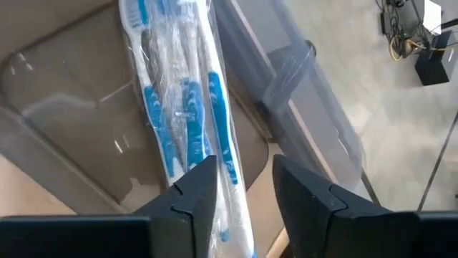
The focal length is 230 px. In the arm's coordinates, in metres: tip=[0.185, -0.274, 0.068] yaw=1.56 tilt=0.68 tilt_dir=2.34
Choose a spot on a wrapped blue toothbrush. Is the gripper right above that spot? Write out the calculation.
Wrapped blue toothbrush: pixel (187, 136)
Where the gripper would land: (230, 164)
Error right in the picture ≈ -0.018 m
Error up in the picture ≈ 0.015 m
Picture right, in the arm's axes = (cos(yaw), sin(yaw)) = (cos(1.56), sin(1.56)) = (0.011, 1.000)
Picture up, in the arm's axes = (-sin(yaw), cos(yaw)) = (-1.000, 0.011)
Move = error right · picture right + error up · picture up = -0.018 · (0.011, 1.000) + 0.015 · (-1.000, 0.011) = (-0.015, -0.018) m
New position = tip + move = (0.185, -0.274) + (-0.015, -0.018) = (0.170, -0.292) m
Distance to move = √((-0.015)² + (-0.018)²) = 0.023 m
Lined up (within 0.02 m)? 0.023 ≥ 0.02, so no
